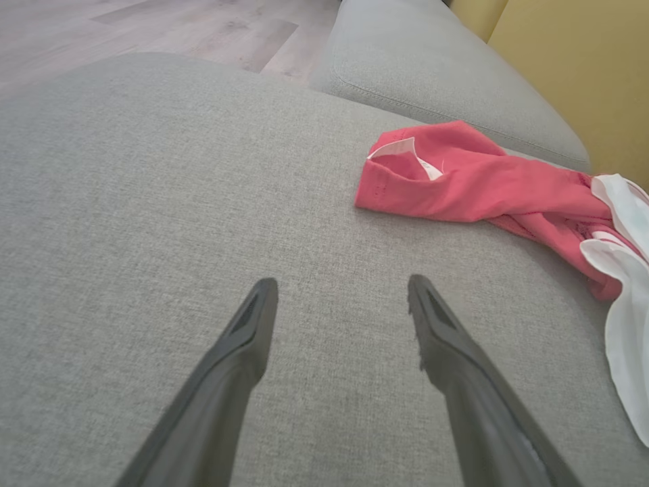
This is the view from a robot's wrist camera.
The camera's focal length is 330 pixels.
What's farther from the viewpoint: point [501, 350] or point [604, 181]?
point [604, 181]
Find the depth of point [389, 345].
It's about 6.4in away.
How far does point [564, 272] lie from the point of view of this shot?
I'd say 8.9in.
What is the depth value of point [86, 44]?
About 46.5in from the camera.
